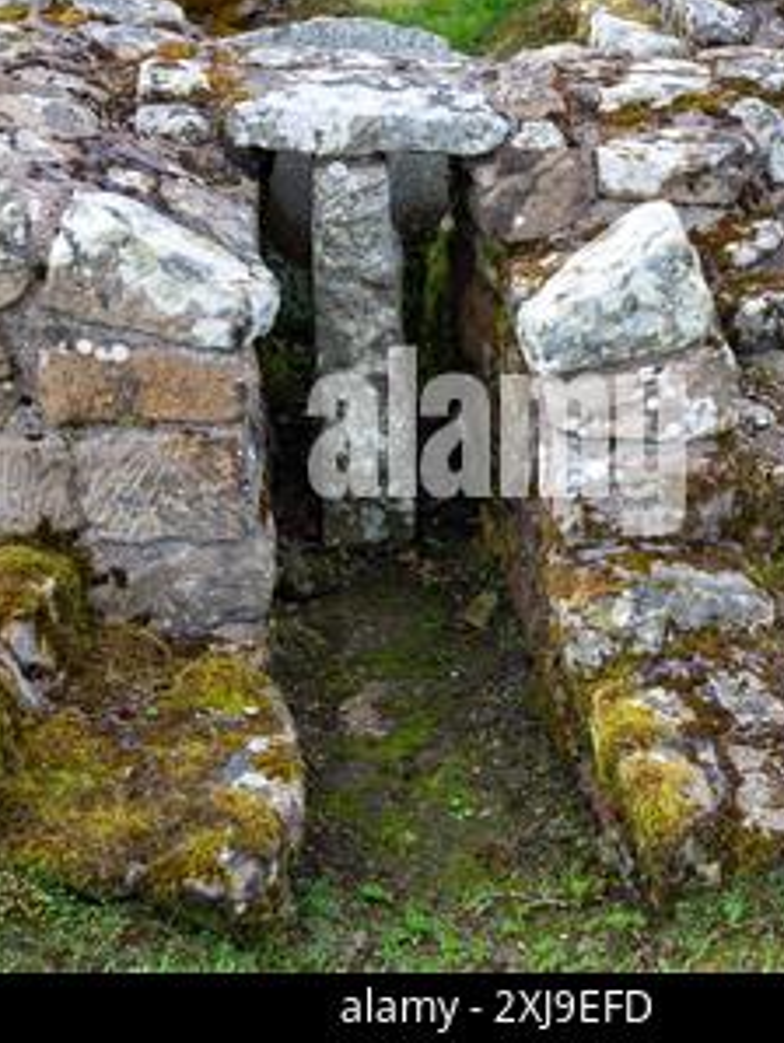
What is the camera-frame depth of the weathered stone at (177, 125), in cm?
584.8
